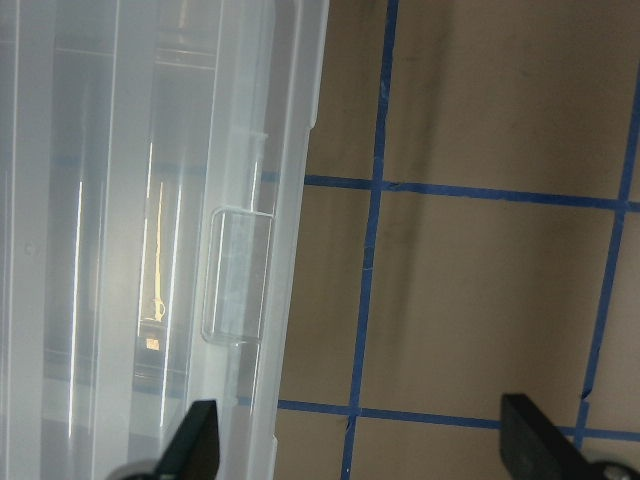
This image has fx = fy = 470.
Query: Of the point at column 313, row 98 and the point at column 411, row 50, which one is farther from the camera?
Result: The point at column 411, row 50
Query: What distance separates the point at column 387, row 415 from the camera? Roughly is fine.
Result: 0.49 m
Query: I want to know how far the point at column 411, row 50 is from the point at column 387, row 415. Roughly is fine.
Result: 0.36 m
Query: If I'm looking through this camera, how far away is the point at column 543, row 20? Roughly is fine.
Result: 0.42 m
Query: Estimate how far the point at column 494, row 49 lies from the point at column 313, row 98 in the physical scene. Roughly is fine.
Result: 0.24 m
